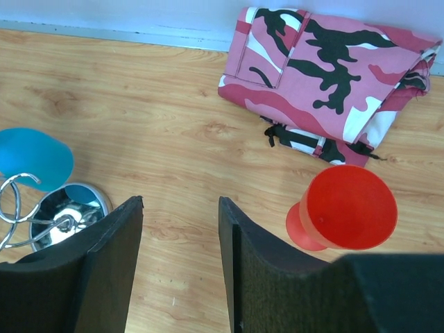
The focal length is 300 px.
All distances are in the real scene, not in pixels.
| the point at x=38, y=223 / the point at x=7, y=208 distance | 102 millimetres |
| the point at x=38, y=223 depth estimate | 450 millimetres |
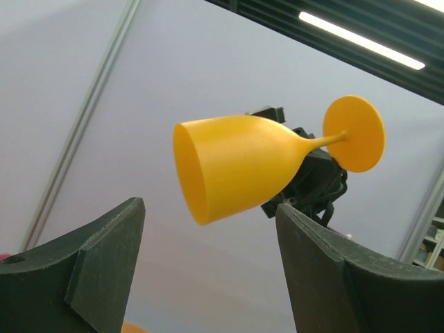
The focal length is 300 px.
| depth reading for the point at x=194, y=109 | 870 millimetres |
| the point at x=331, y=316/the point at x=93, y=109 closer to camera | The point at x=331, y=316 |
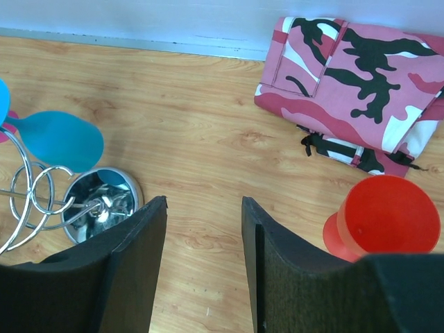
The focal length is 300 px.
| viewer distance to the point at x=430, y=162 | 444 millimetres |
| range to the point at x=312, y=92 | 445 millimetres |
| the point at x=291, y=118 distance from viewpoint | 469 millimetres |
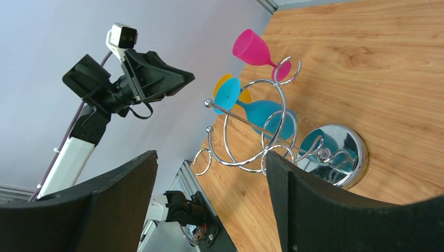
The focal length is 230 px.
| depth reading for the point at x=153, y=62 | 450 millimetres |
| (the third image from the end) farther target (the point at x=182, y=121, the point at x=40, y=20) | The point at x=182, y=121 |
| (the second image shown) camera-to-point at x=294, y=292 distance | 116 millimetres |
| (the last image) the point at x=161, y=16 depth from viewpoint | 761 millimetres |
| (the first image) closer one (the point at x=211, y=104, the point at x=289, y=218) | The point at x=289, y=218 |
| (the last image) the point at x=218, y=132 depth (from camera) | 864 millimetres |
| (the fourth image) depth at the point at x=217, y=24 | 844 millimetres |
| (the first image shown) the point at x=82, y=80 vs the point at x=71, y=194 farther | The point at x=82, y=80 |
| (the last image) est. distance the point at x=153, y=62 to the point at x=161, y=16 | 399 millimetres |
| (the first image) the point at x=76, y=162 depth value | 511 millimetres |
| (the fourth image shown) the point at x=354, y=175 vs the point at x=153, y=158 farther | The point at x=354, y=175 |
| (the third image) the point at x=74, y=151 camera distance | 386 millimetres |
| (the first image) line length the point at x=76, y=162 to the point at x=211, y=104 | 263 millimetres |
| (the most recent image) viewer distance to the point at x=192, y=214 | 674 millimetres |
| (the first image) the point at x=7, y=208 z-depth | 496 millimetres |
